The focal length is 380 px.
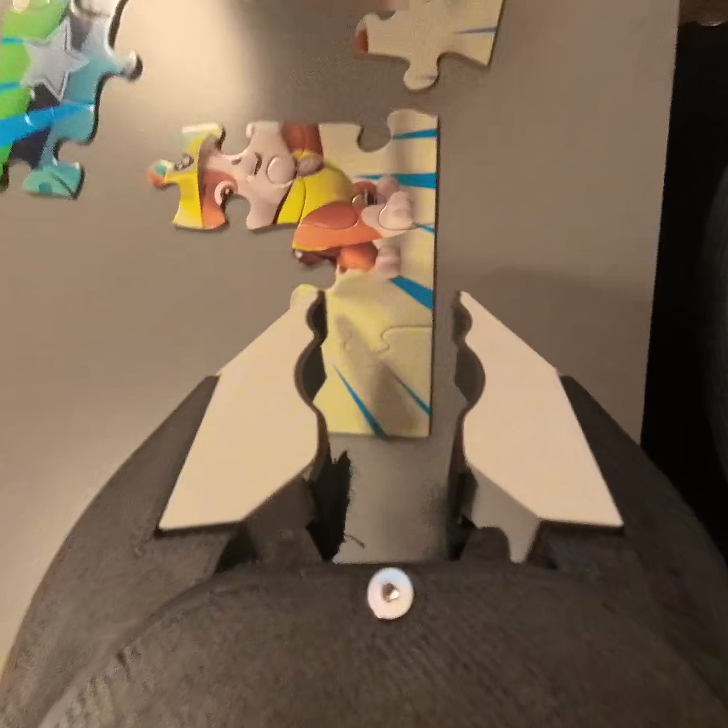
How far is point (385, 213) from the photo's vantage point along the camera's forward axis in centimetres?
15.5

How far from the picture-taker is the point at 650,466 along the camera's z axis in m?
0.069

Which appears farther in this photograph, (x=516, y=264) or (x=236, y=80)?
(x=236, y=80)

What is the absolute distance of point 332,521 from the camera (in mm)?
164

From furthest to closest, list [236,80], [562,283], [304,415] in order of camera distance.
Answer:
[236,80] → [562,283] → [304,415]

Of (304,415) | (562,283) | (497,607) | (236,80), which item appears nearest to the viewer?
(497,607)

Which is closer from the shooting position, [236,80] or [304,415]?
[304,415]

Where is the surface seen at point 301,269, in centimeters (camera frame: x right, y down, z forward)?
(-2.6, -4.2, 16.3)

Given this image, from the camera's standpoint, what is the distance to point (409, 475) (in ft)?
0.515

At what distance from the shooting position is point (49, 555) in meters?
0.189

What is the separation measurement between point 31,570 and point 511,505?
0.222m

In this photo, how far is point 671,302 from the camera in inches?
7.81

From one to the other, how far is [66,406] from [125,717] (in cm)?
17.8

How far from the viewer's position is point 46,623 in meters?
0.057

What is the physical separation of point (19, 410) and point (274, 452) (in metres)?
0.179

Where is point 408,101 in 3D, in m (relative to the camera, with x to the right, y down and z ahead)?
(0.020, -0.113, 0.151)

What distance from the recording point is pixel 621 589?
0.054 metres

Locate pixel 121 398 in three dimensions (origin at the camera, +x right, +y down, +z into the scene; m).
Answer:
(-0.106, 0.013, 0.181)

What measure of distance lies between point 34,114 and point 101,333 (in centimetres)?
11.2

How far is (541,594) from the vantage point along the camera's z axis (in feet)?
0.168

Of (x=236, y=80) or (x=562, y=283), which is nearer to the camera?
(x=562, y=283)

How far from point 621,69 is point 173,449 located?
0.202m

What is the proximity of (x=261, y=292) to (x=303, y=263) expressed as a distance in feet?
0.074
